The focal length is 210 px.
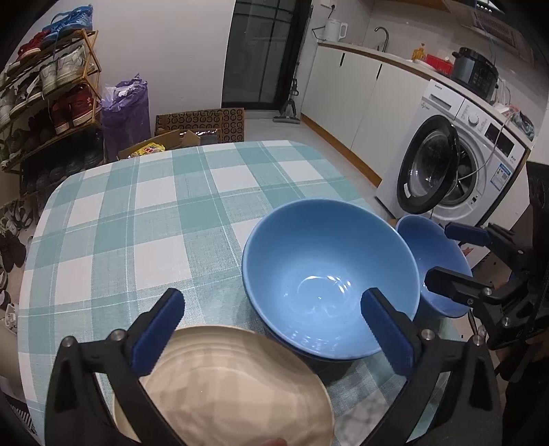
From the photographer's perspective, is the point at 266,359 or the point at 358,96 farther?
the point at 358,96

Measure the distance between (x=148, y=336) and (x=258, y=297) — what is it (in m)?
0.111

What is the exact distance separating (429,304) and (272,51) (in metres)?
1.985

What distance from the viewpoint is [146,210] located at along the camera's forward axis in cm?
30.1

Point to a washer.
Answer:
(456, 161)

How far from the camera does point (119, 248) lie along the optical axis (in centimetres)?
24.4

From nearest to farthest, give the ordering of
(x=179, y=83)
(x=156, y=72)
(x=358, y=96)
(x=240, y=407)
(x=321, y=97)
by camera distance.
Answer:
(x=240, y=407) < (x=156, y=72) < (x=179, y=83) < (x=358, y=96) < (x=321, y=97)

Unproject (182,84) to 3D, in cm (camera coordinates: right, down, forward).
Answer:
(-46.1, -73.2, 81.7)

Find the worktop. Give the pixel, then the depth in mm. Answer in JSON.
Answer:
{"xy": [137, 219], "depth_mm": 284}

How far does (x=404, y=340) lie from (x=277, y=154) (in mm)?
472

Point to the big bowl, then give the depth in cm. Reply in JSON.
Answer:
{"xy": [325, 274], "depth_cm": 25.3}

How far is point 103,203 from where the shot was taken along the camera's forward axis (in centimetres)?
29.0

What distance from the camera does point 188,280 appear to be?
9.46 inches

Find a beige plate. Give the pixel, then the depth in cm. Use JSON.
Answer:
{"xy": [226, 387], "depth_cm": 15.8}

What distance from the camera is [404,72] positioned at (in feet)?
2.656

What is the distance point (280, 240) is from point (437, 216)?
1040mm

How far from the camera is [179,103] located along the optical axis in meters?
0.892

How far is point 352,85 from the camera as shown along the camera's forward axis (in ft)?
3.995

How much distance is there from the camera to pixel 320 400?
0.467 feet

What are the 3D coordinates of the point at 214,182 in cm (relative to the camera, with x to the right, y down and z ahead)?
(-10.7, -8.4, 37.2)

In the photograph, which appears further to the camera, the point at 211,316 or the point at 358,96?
the point at 358,96
